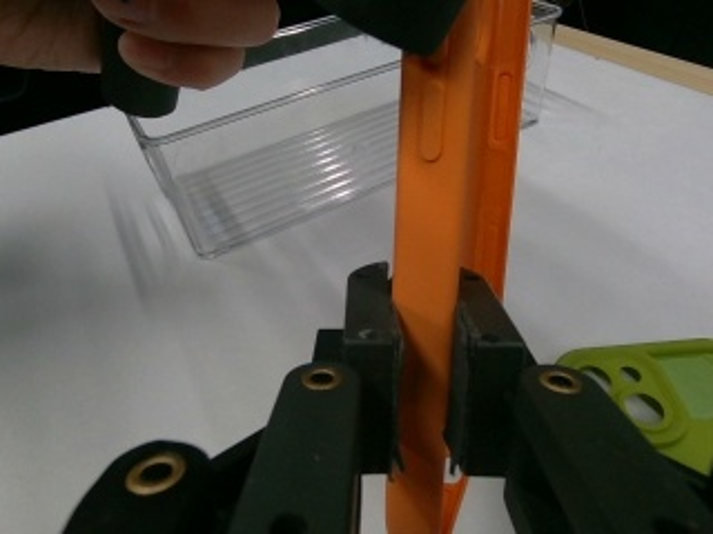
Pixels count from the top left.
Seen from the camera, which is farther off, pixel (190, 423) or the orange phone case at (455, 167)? Pixel (190, 423) is further away.
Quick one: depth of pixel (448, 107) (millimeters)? It's 72 millimeters away.
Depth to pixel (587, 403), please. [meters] About 0.064 meters.
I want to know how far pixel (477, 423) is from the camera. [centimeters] I'd say 7.6 centimeters.
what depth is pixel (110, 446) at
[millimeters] 191 millimeters or so.
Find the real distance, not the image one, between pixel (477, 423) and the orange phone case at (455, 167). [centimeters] It comes to 4.0 centimeters.
